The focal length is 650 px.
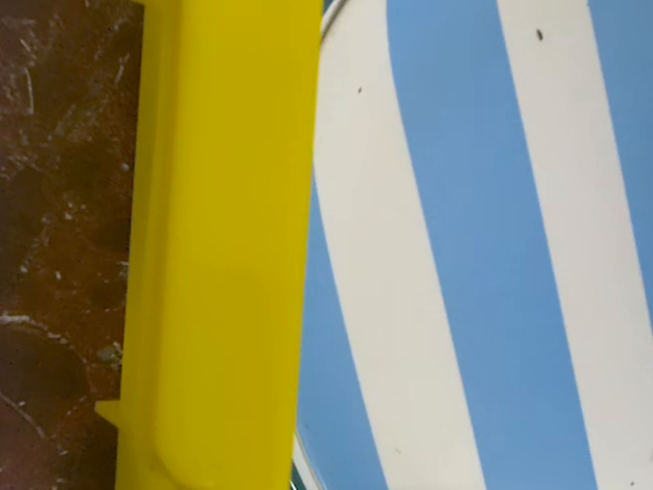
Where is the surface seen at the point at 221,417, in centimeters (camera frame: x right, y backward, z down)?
(-1.4, -8.2, 2.1)

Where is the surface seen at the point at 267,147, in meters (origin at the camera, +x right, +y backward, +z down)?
(-0.008, -0.087, -0.012)

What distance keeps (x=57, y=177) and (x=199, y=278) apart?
0.101m

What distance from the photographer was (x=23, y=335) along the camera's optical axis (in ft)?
0.516

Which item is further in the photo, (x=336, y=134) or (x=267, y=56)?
(x=336, y=134)

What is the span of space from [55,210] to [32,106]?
0.083 feet

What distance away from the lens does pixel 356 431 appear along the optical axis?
0.160 metres

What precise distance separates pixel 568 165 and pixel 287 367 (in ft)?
0.426

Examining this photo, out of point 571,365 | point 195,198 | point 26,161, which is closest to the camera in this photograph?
point 195,198

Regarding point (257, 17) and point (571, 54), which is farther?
point (571, 54)

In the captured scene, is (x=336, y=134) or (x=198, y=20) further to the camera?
(x=336, y=134)

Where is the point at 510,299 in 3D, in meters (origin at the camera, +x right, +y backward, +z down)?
(0.047, -0.183, 0.014)

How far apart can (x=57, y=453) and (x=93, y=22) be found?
107 mm

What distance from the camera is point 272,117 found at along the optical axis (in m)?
0.088

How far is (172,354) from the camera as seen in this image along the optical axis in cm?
8.0

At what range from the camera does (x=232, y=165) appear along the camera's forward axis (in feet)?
0.278

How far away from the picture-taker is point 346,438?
15.9 cm

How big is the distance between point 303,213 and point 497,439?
0.378 feet

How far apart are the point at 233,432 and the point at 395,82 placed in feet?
0.352

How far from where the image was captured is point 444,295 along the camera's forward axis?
0.570 feet

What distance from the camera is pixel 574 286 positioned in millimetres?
192

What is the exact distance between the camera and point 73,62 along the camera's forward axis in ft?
0.553

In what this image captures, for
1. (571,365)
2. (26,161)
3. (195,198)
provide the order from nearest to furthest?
(195,198)
(26,161)
(571,365)
